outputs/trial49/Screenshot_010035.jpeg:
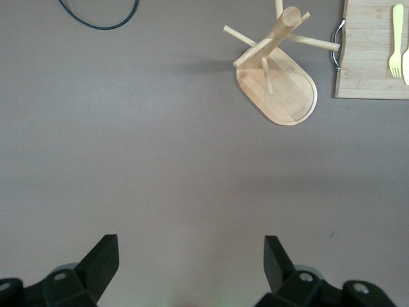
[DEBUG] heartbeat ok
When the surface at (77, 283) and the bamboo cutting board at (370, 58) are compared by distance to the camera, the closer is the surface at (77, 283).
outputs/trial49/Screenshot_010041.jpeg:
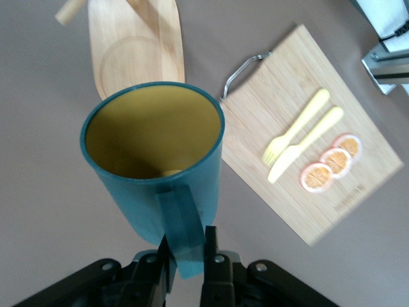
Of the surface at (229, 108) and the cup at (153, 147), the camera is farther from the surface at (229, 108).
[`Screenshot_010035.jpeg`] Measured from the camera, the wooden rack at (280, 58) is 58.5 cm away.
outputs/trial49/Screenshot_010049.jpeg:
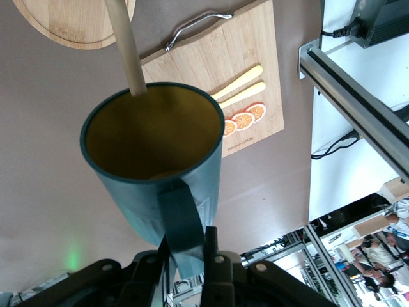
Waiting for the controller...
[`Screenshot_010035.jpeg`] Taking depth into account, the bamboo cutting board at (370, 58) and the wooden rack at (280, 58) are 20.9 cm apart.
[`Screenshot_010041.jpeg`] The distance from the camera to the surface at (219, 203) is 46.4 cm.
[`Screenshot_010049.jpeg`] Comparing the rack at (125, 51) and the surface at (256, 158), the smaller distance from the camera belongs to the rack at (125, 51).
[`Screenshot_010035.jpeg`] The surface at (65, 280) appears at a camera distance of 10.3 cm.
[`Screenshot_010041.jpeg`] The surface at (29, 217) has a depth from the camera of 42.8 cm.
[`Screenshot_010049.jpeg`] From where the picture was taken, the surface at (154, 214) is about 13.7 cm away.
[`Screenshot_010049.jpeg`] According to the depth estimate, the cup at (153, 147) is 19.8 cm from the camera.
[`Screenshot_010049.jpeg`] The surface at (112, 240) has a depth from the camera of 84.2 cm.
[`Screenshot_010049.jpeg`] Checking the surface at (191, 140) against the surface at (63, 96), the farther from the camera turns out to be the surface at (63, 96).
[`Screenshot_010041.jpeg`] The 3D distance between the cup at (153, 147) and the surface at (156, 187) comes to 8.5 cm.
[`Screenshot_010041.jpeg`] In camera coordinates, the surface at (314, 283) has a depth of 53.9 cm.
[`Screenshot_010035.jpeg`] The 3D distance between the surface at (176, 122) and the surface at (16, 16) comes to 45.6 cm.
